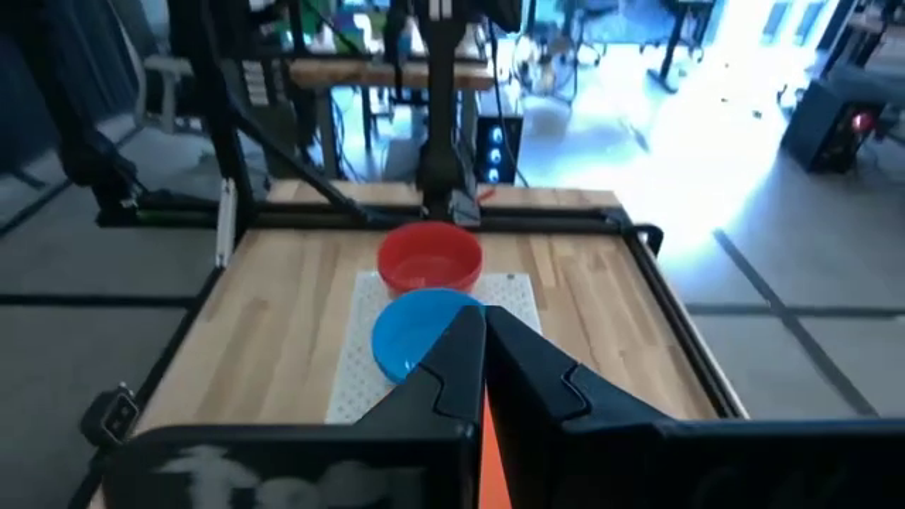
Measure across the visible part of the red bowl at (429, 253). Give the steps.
Real size ≈ 12.0 cm
Edges: (378, 258), (481, 255)
Size in the image = √((481 - 378)² + (258 - 255)²) = 103 px
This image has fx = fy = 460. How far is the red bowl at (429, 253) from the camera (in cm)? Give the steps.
Distance from the camera = focal length · real size / size in the image = 460 · 12.0 / 103 = 53.6 cm
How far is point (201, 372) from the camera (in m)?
0.61
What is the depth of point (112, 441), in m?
0.50
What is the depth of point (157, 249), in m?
2.17
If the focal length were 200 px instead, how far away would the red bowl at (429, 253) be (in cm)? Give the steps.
Distance from the camera = focal length · real size / size in the image = 200 · 12.0 / 103 = 23.3 cm
